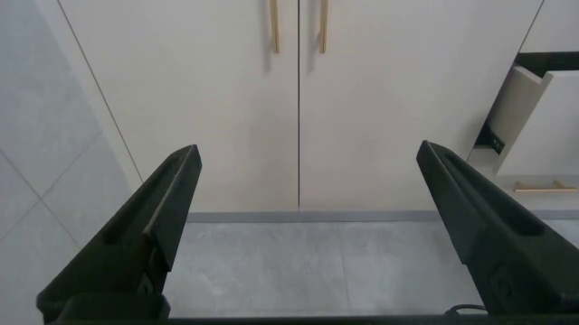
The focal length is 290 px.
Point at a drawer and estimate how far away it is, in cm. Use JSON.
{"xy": [534, 116], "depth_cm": 52.6}
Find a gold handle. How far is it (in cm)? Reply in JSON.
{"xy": [523, 189], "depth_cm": 76.7}
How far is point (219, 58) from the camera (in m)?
0.561
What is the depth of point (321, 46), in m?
0.523
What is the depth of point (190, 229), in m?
0.938
